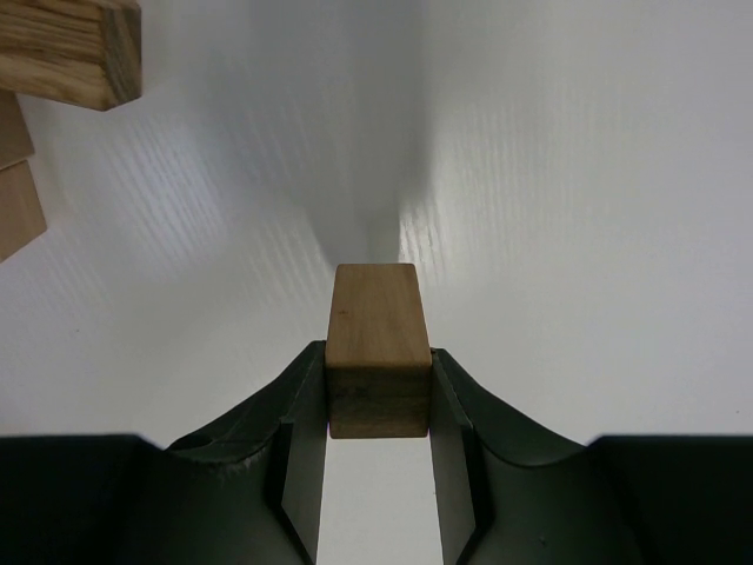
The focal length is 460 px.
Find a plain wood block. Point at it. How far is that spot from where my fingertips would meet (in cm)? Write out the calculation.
Where the fingertips would meet: at (376, 355), depth ~ 14.9 cm
Plain wood block: at (21, 218), depth ~ 17.2 cm
Forward = object depth - fingertip depth = 17.2 - 14.9 = 2.3 cm
Right of the fingertips ~ -13.4 cm
Down from the fingertips ~ -4.8 cm
Straight-line distance = sqrt(forward**2 + right**2 + down**2) = sqrt(2.3**2 + (-13.4)**2 + (-4.8)**2) = 14.4 cm
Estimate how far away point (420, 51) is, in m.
0.162
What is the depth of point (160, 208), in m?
0.185
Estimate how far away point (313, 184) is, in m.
0.184
